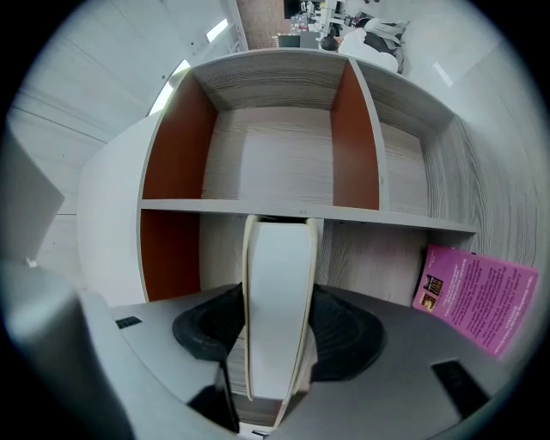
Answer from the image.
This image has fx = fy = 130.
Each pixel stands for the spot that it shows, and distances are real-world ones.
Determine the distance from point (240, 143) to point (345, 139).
20.2 cm.

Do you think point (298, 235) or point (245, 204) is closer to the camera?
Point (298, 235).

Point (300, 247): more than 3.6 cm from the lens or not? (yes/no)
Yes.

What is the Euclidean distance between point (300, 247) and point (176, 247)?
22.3 cm.

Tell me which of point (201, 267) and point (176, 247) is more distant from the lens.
Point (201, 267).

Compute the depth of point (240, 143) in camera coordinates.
24.6 cm.

